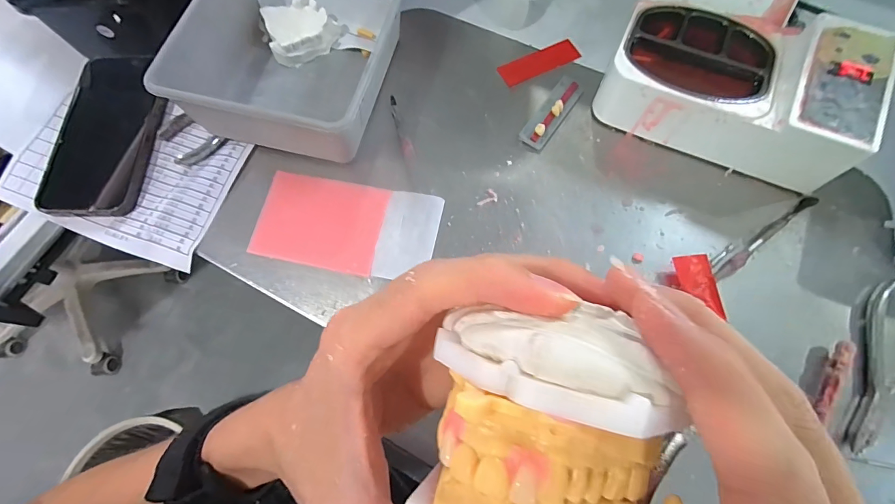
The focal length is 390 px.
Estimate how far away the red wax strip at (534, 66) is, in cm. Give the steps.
Endpoints: (501, 77), (575, 47)
Real span ≈ 7.8 cm
Span in the image = √((575 - 501)² + (77 - 47)²) = 80 px
Distance from the camera = focal length × real span / span in the image = 390 × 7.8 / 80 = 38.0 cm
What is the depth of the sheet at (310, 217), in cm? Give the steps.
Endpoints: (261, 209), (379, 234)
Real span ≈ 9.8 cm
Span in the image = √((379 - 261)² + (234 - 209)²) = 121 px
Distance from the camera = focal length × real span / span in the image = 390 × 9.8 / 121 = 31.6 cm
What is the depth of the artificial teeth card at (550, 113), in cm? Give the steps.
Endpoints: (576, 81), (528, 146)
Real span ≈ 7.2 cm
Span in the image = √((576 - 528)² + (146 - 81)²) = 81 px
Distance from the camera = focal length × real span / span in the image = 390 × 7.2 / 81 = 34.7 cm
